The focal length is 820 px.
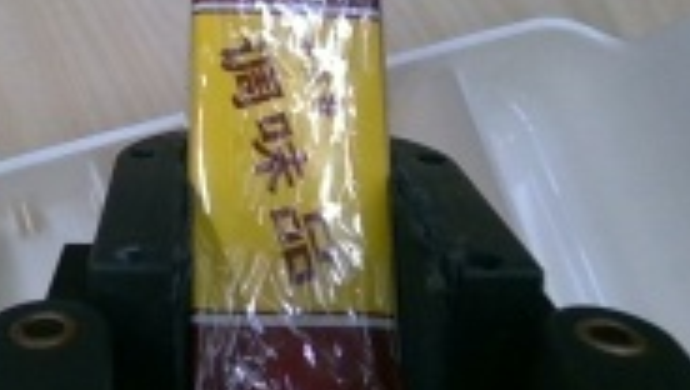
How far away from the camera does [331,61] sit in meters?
0.098

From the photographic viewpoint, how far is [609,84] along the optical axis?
27.3 centimetres

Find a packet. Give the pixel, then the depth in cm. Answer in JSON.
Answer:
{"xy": [290, 181], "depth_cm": 9.3}

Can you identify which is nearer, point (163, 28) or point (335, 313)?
point (335, 313)

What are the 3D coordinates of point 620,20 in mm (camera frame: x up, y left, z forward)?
(68, -104, 332)

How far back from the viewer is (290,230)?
0.301 feet

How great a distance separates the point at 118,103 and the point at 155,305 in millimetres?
208

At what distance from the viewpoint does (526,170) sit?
30.1 centimetres

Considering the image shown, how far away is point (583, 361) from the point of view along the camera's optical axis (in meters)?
0.072

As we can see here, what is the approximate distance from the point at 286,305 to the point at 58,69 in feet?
0.674

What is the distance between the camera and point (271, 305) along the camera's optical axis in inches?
3.52

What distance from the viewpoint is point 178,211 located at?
84 mm

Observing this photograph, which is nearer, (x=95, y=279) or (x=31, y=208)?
(x=95, y=279)

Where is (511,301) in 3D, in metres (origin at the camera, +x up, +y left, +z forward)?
(-0.009, -0.014, 0.078)

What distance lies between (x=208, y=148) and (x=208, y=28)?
0.053 feet

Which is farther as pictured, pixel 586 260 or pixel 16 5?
pixel 586 260

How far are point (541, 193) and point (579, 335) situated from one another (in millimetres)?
231

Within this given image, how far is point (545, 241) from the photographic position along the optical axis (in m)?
0.298
